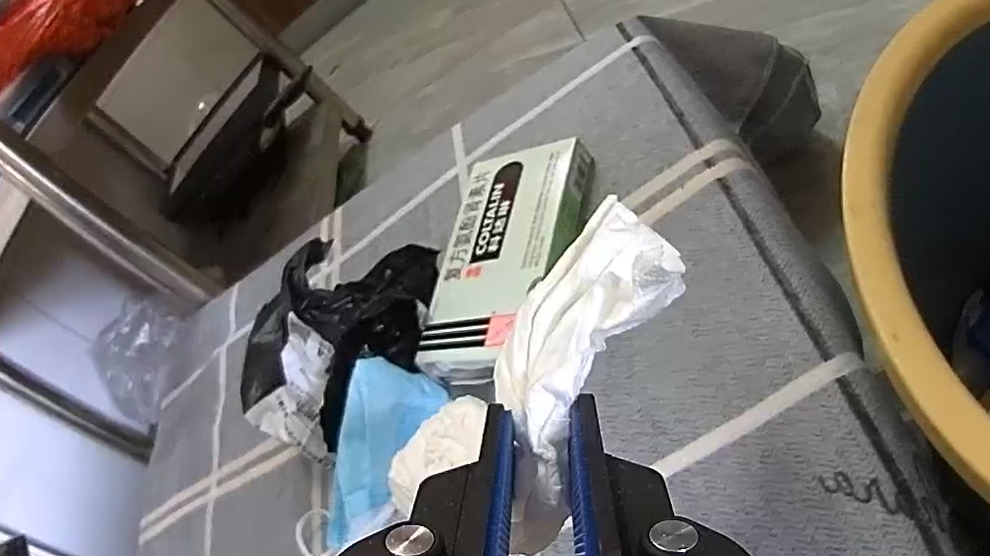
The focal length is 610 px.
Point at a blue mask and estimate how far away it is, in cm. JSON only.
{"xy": [375, 440], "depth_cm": 24.6}
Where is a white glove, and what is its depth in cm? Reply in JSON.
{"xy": [583, 311], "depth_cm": 12.7}
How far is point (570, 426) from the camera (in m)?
0.112
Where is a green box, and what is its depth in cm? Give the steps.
Location: (513, 222)
Endpoints: (420, 356), (566, 138)
Apparent size = √((566 - 420)² + (356 - 138)²) = 262 px
True size ≈ 13.4 cm
Distance from the camera = focal length · true size / apparent size = 610 · 13.4 / 262 = 31.2 cm
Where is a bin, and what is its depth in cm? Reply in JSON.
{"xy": [870, 202], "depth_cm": 18.4}
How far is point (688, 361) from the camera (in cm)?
23.0
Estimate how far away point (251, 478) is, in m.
0.346
